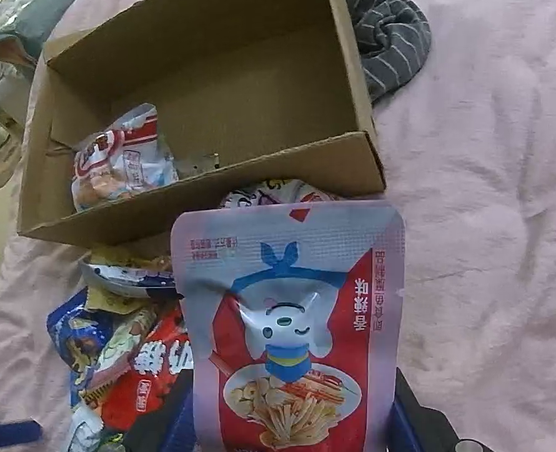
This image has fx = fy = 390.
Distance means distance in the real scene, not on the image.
<question>how far between the point at (184, 119) and the point at (335, 127)
Round it.</question>
<answer>roughly 15 cm</answer>
<question>What's the distance to the point at (147, 266) from the camera position? Round it.</question>
<answer>27 cm.</answer>
<question>How far off is the point at (129, 370) from whoever took this picture? Round it.</question>
<answer>The depth is 20 cm.</answer>
